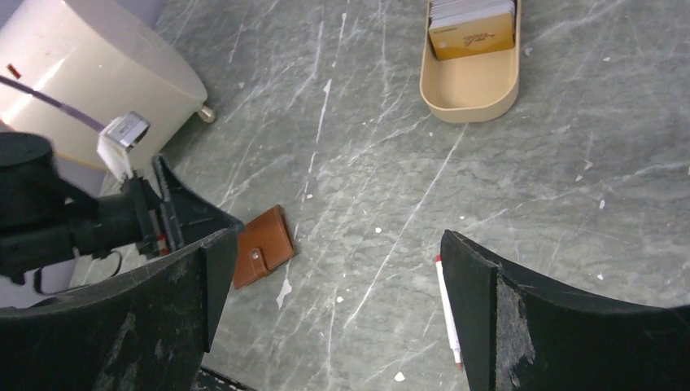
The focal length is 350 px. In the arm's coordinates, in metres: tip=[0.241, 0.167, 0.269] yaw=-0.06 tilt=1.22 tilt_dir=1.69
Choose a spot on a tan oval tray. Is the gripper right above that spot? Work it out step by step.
Tan oval tray: pixel (468, 85)
Going straight down, the gripper lands at: (455, 280)
Offset right in the picture ≈ 0.037 m
Offset up in the picture ≈ 0.223 m
Picture right, in the arm's axes = (cos(yaw), sin(yaw)) = (cos(-0.06), sin(-0.06)) = (0.998, -0.060)
Picture up, in the arm's axes = (-sin(yaw), cos(yaw)) = (0.060, 0.998)
Move = offset right × picture right + offset up × picture up = 0.037 × (0.998, -0.060) + 0.223 × (0.060, 0.998) = (0.050, 0.220) m
New position = tip + move = (0.241, 0.167) + (0.050, 0.220) = (0.291, 0.387) m
Length of the move = √(0.050² + 0.220²) = 0.226 m
Lined up (within 0.02 m)? 0.226 ≥ 0.02, so no
